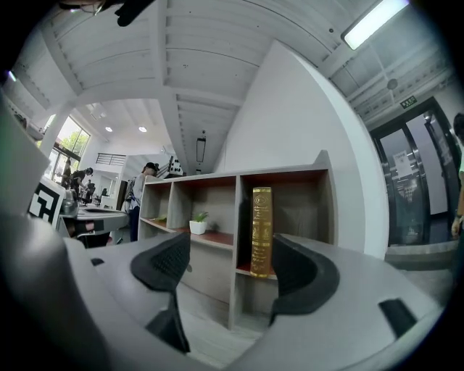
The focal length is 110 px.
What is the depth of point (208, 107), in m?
1.736
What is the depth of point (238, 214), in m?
0.293
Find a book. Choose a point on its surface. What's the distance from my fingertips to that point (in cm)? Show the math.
Where the fingertips would meet: pixel (225, 233), depth: about 10.7 cm
Book: pixel (260, 231), depth: about 23.9 cm
Ahead = object depth - fingertip depth = 23.9 - 10.7 = 13.2 cm
Right of the fingertips: about 7.4 cm
Down from the fingertips: about 6.3 cm
Distance = sqrt(ahead^2 + right^2 + down^2) = sqrt(13.2^2 + 7.4^2 + 6.3^2) = 16.4 cm
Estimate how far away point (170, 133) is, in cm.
216.3
